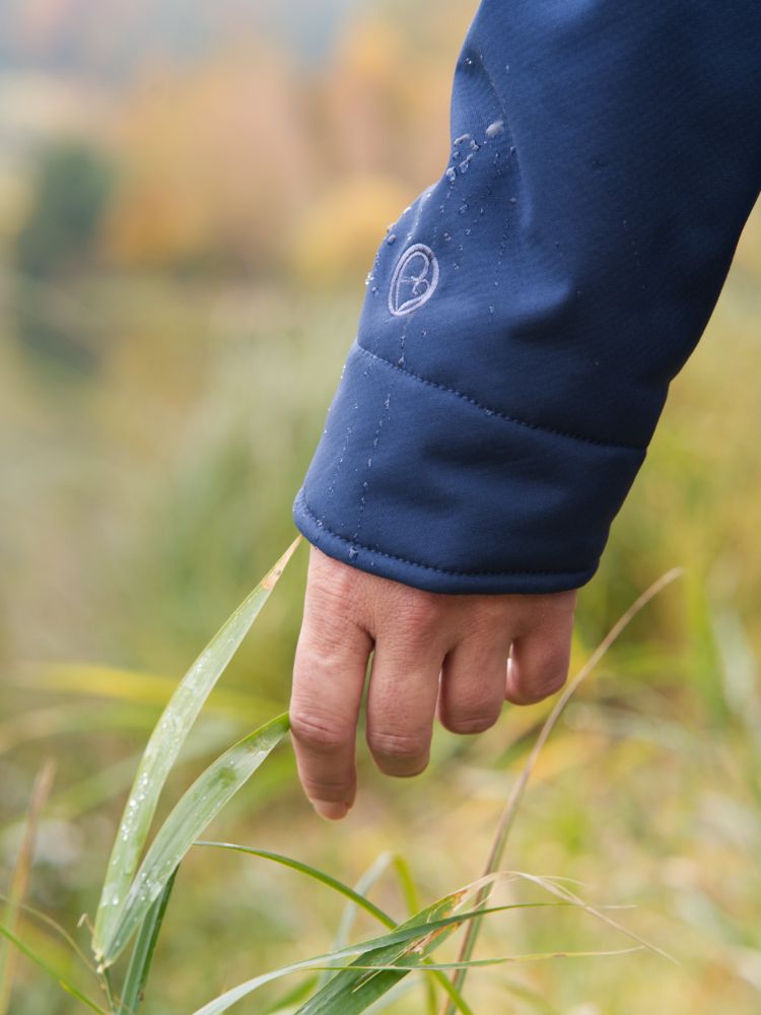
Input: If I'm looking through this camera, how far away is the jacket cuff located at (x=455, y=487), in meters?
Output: About 0.523 m.
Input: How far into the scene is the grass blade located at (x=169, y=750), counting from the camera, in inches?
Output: Maybe 20.0 in.
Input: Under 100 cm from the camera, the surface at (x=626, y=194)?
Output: yes
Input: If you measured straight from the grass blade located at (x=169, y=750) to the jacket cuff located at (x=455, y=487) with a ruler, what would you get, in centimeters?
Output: Straight line: 12.2 cm.
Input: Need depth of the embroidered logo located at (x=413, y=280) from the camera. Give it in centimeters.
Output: The embroidered logo located at (x=413, y=280) sits about 53.7 cm away.
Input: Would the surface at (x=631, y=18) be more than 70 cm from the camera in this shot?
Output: no
